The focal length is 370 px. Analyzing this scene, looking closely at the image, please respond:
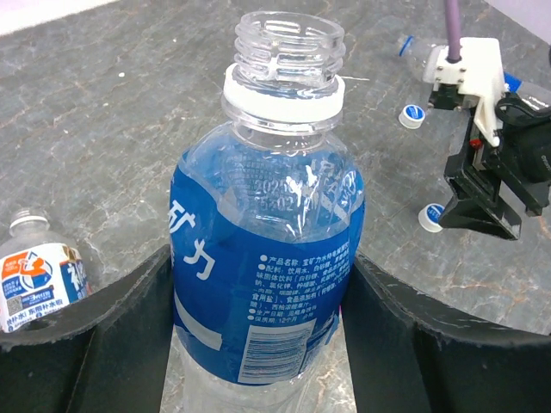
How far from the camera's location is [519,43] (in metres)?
0.632

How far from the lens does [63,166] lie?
0.407 metres

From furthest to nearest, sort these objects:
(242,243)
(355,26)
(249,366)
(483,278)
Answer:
(355,26), (483,278), (249,366), (242,243)

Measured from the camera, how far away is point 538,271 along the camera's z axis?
419 millimetres

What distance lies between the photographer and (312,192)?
10.0cm

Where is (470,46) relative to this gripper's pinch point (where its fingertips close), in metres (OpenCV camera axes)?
(0.140, -0.129, 0.108)

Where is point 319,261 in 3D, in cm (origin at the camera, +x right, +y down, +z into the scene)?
(1.2, 1.5, 10.1)

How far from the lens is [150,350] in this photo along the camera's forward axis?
103mm

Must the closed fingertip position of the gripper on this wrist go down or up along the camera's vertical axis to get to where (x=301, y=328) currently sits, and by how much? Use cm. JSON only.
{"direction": "down", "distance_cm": 1.8}

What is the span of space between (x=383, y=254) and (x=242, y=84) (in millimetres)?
348

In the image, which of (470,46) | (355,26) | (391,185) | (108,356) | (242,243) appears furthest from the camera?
(355,26)

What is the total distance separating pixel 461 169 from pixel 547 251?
0.804 ft

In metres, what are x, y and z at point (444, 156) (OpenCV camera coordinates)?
(0.218, -0.065, 0.484)

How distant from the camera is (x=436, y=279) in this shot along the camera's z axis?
15.69 inches

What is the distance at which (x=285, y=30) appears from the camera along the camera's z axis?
0.269 ft

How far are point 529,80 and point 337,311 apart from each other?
636 millimetres

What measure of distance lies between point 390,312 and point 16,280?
29.9cm

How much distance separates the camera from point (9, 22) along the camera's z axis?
503mm

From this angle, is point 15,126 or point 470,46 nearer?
point 470,46

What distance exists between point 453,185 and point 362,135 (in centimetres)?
20.4

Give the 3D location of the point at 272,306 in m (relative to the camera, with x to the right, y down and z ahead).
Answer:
(-0.001, 0.028, 0.105)

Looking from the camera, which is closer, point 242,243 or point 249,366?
point 242,243

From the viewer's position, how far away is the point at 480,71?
0.255 m

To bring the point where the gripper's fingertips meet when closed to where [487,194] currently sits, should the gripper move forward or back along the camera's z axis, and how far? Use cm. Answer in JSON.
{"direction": "forward", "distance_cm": 14.7}

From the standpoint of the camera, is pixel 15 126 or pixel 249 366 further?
pixel 15 126

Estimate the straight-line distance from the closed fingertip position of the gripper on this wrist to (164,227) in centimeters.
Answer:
26.3

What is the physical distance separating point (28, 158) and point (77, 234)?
0.383 ft
